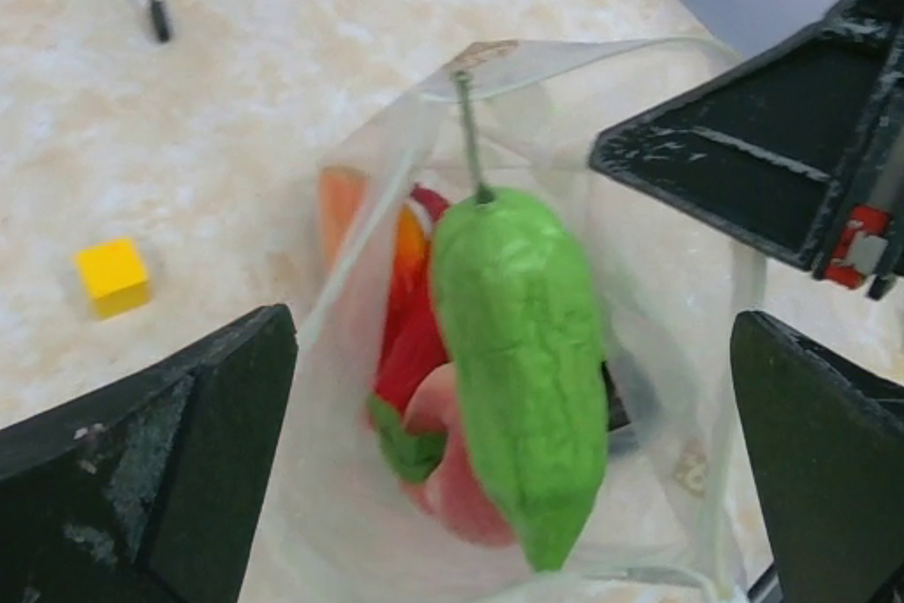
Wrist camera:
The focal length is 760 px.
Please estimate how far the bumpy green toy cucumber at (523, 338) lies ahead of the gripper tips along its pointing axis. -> 2.1 centimeters
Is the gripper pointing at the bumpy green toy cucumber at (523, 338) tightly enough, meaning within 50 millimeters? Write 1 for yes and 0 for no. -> 1
